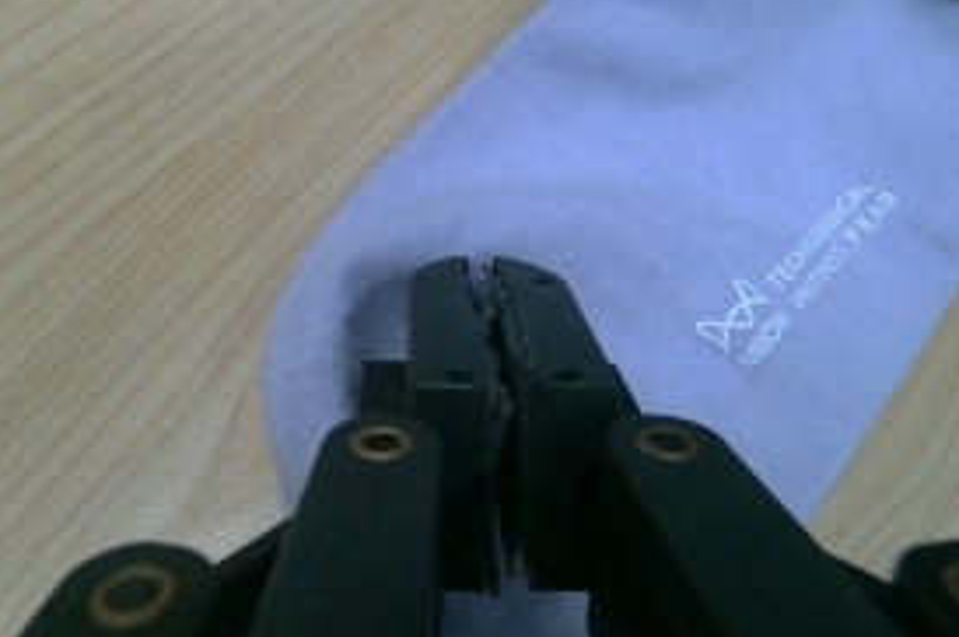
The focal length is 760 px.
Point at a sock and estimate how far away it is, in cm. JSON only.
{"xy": [754, 134], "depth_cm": 11.9}
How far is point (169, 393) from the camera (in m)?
0.118
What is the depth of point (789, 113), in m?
0.121
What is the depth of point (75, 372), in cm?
12.0
